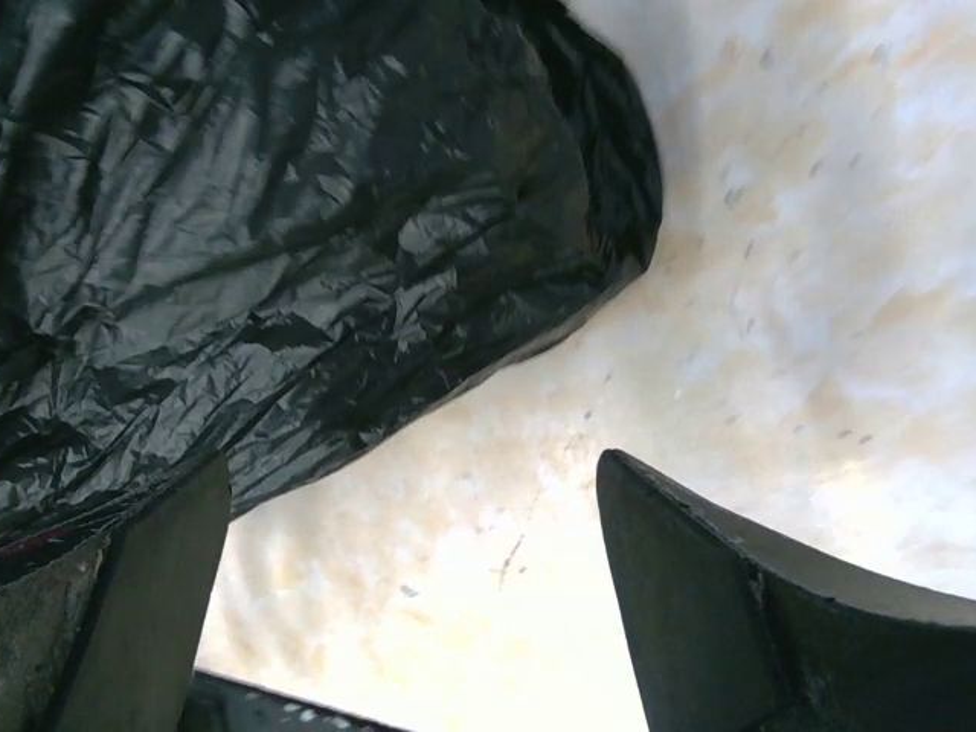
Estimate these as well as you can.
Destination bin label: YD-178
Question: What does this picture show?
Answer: A wrinkled, shiny black plastic bag lies on a pale, mottled stone-like surface, with two dark gripper fingers reaching in from the bottom of the view.

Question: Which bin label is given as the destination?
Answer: Bin YD-178

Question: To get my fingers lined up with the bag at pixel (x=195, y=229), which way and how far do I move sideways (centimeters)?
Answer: Left by 6.3 centimetres.

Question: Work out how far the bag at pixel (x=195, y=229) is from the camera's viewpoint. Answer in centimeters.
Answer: 18.9 centimetres.

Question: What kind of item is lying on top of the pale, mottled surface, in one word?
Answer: Bag

